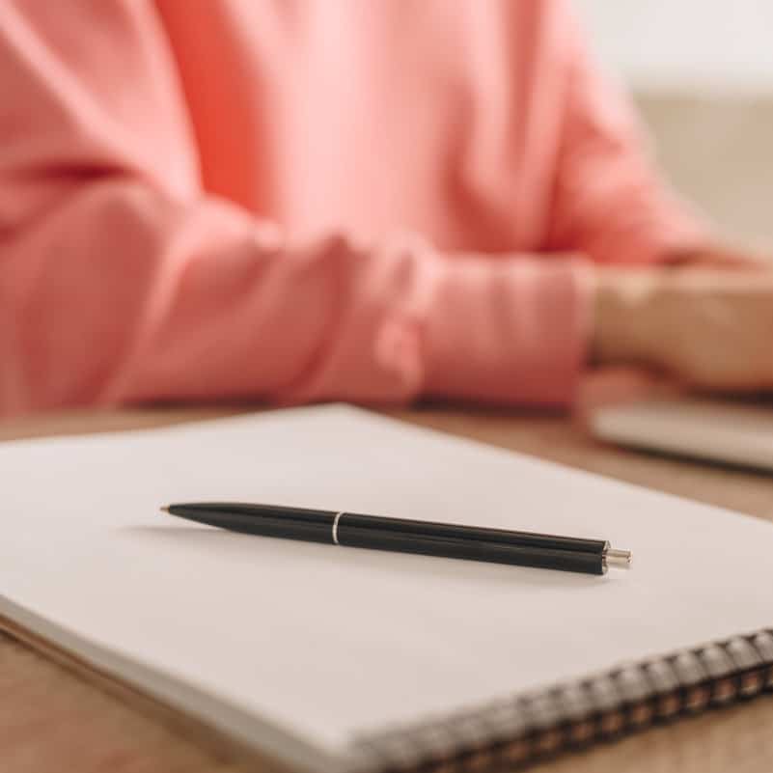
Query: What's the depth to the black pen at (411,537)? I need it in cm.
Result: 54.7 cm
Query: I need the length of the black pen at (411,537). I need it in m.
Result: 0.135 m
